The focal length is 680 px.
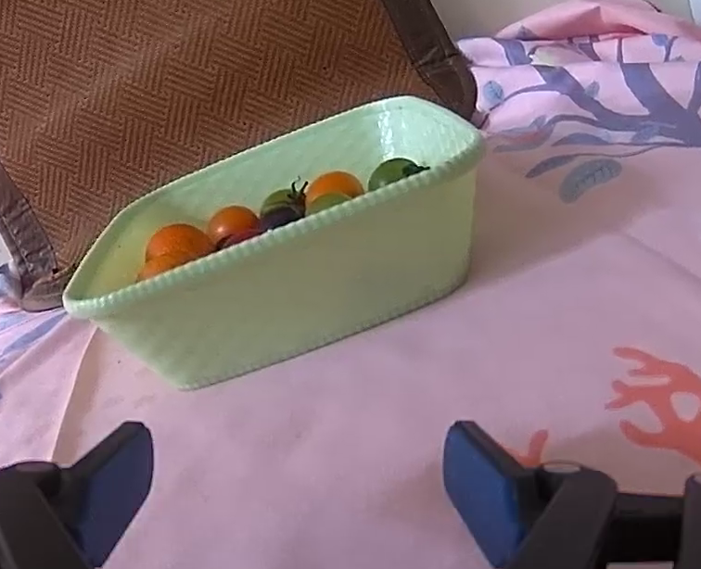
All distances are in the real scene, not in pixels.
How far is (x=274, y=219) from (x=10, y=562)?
28.1cm

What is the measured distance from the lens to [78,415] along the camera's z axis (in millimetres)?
276

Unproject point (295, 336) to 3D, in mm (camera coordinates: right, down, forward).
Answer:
(-20, 19, 255)

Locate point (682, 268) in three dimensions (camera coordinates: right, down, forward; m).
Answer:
(0.115, -0.005, 0.219)

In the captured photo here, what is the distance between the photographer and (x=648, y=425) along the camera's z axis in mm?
167

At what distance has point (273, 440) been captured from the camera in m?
0.220

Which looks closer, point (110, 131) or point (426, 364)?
point (426, 364)

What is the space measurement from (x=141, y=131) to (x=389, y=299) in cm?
32.2

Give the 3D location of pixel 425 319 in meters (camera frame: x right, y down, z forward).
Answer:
(0.027, 0.013, 0.253)

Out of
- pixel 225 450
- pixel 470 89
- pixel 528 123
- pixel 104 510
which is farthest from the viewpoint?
pixel 470 89

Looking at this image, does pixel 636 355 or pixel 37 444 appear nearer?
pixel 636 355

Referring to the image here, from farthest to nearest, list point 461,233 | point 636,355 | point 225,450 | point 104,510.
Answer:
point 461,233 > point 225,450 > point 636,355 > point 104,510

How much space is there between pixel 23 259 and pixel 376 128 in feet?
1.065

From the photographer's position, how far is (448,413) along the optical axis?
20.1 cm

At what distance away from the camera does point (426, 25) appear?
497mm

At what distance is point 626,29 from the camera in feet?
1.634

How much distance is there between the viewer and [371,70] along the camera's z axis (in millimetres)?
503

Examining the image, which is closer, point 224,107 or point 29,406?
point 29,406

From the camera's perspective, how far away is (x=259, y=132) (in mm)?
511

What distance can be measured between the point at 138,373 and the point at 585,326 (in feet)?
0.617

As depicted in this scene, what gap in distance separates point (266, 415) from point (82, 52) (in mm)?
366

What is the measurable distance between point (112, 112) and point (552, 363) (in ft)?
1.320

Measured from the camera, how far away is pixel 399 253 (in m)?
0.243
